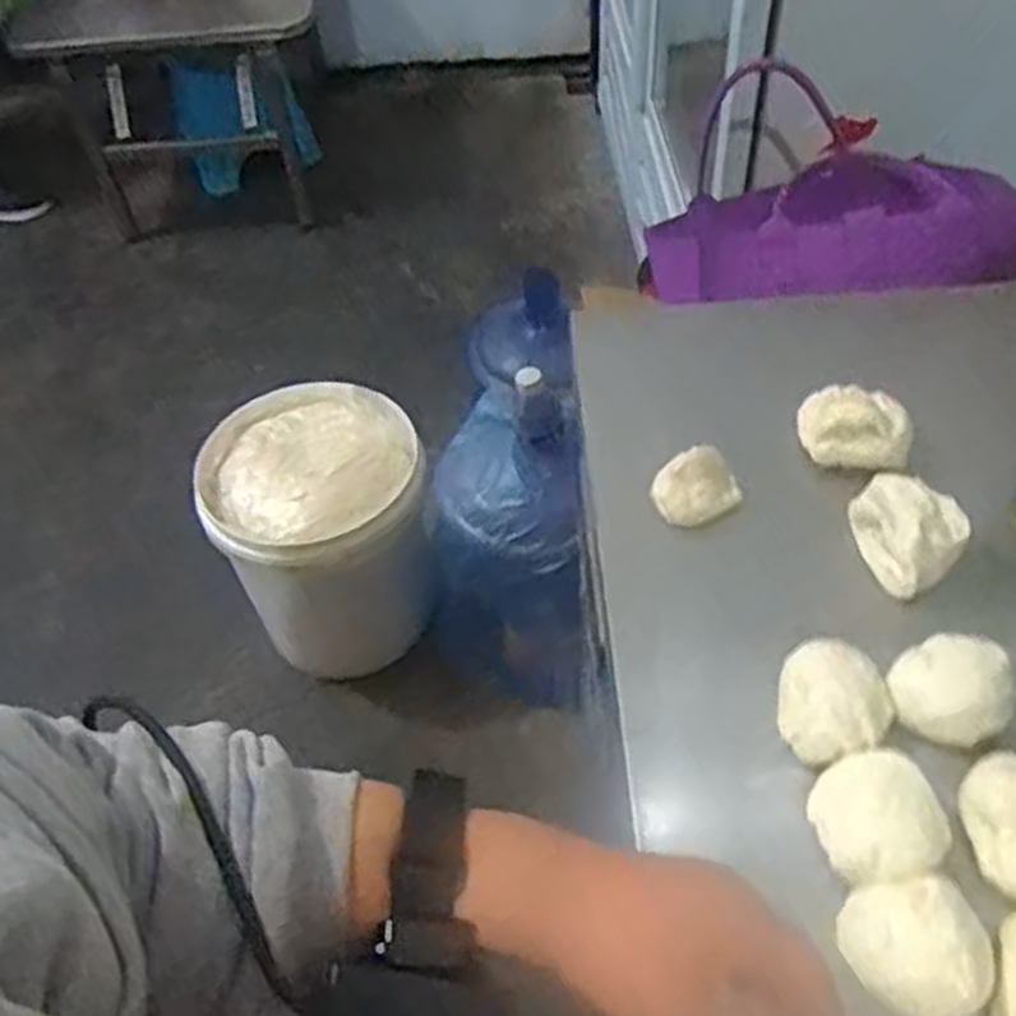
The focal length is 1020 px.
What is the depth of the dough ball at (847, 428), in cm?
73.9
